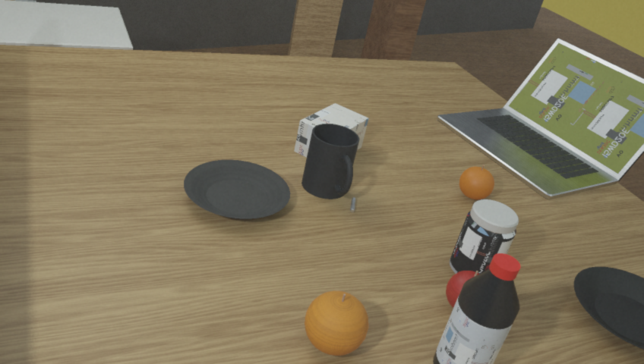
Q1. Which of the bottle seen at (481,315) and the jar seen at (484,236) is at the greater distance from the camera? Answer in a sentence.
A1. The jar is more distant.

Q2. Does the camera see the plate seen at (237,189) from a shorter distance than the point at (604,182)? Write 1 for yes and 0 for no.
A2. 1

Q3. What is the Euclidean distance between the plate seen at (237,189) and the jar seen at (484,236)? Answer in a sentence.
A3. It's about 39.0 centimetres.

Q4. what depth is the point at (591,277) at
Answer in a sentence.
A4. It's roughly 92.2 centimetres from the lens.

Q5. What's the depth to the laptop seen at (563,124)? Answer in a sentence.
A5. That's 136.6 centimetres.

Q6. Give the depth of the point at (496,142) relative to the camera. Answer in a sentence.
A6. It's roughly 129.5 centimetres from the lens.

